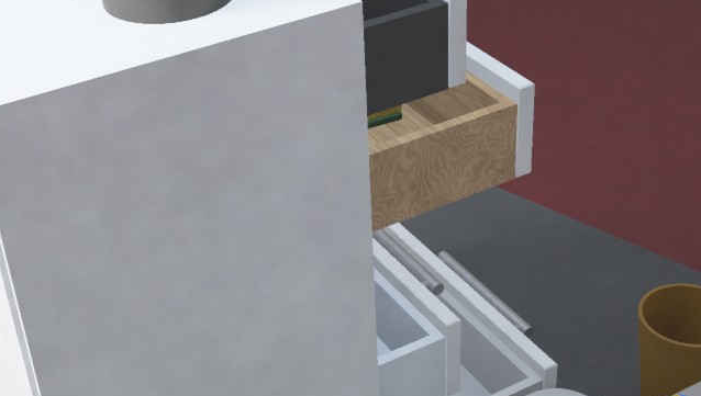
Between point 451,22 and the cup at 685,325, what's closest to the camera? Use a full sentence.
Answer:
When point 451,22 and the cup at 685,325 are compared by distance to the camera, the closer is point 451,22.
Of the two, point 456,374 and point 654,270, which is closest to the camera? Use a full sentence.
Answer:
Of point 456,374 and point 654,270, the lower depth value goes to point 456,374.
how far apart the cup at 685,325 and point 654,270
In centimetres, please. Use a full sentence.
Answer:
Measured point to point, the cup at 685,325 and point 654,270 are 18.6 centimetres apart.
Between point 245,234 and point 470,341, what's closest to the camera? Use a full sentence.
Answer:
Of point 245,234 and point 470,341, the lower depth value goes to point 245,234.
How far from point 451,22 is point 672,287? In centimetres, please. Use a full sentence.
Answer:
A straight line from point 672,287 to point 451,22 would be 37.1 centimetres long.
Is point 700,337 less than 200 centimetres out from the lens? (Y/N)
Answer:
Y
